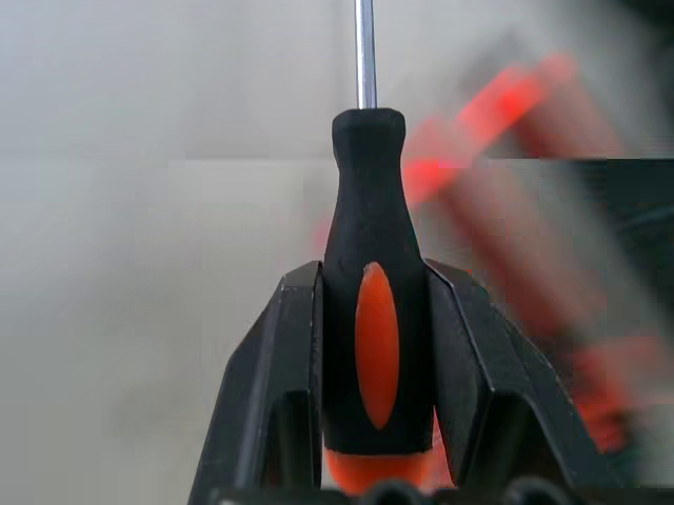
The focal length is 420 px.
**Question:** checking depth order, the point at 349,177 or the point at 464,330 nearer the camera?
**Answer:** The point at 464,330

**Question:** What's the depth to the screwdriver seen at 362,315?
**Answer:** 7.7 cm

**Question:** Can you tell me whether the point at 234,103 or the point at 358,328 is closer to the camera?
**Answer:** The point at 358,328

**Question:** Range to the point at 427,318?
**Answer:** 8.0 cm

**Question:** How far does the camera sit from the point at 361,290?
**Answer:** 7.8 cm

